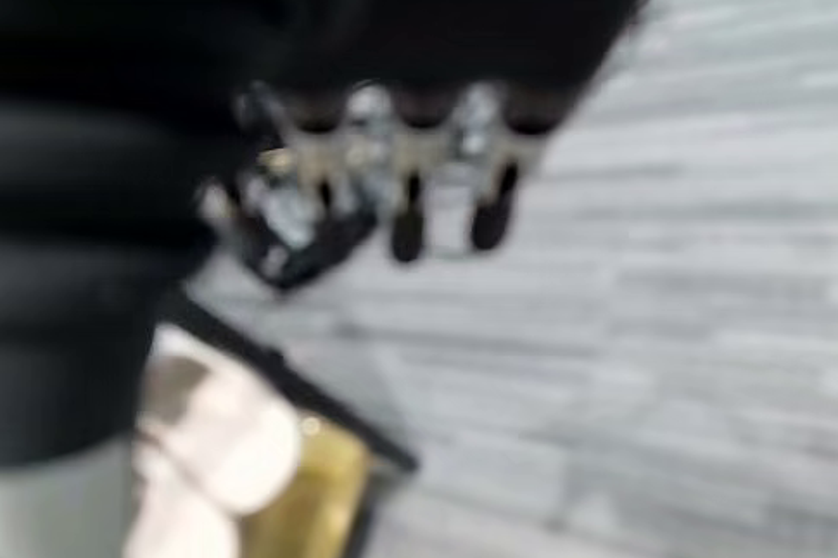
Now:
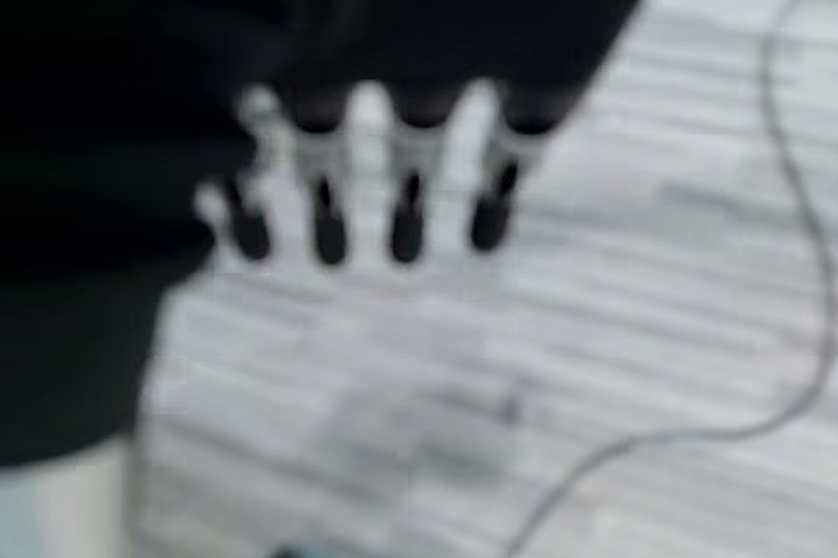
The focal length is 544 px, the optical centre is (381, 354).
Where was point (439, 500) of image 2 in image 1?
out of view
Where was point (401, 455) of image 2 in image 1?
[746, 519]
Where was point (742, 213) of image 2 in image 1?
out of view
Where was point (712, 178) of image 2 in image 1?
out of view
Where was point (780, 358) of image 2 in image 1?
out of view
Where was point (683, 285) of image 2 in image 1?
out of view
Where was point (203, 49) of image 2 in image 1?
on the gripper
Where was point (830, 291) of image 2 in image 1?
out of view
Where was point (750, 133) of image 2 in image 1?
out of view
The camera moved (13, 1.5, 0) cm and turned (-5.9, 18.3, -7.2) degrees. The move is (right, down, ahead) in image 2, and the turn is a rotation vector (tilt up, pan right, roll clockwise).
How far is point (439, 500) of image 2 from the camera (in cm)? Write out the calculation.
In image 1: out of view, so can't triangulate
Depth by eye ≈ 62.5 cm
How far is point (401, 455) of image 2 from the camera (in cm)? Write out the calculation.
In image 1: (746, 519)
Lens distortion: small
With the camera's turn undone = (746, 519) rotated by (5.9, -18.3, 7.2) degrees = (511, 469)
Shift in x = 511 - 401 = 110 px
Pixels from centre = 511 - 381 = 130 px
Depth = (focal length × move right - pixels from centre × move ahead) / shift = (544 × 13 - 130 × 0) / 110 = (7072 - 0) / 110 = 7072 / 110 = 64.3 cm
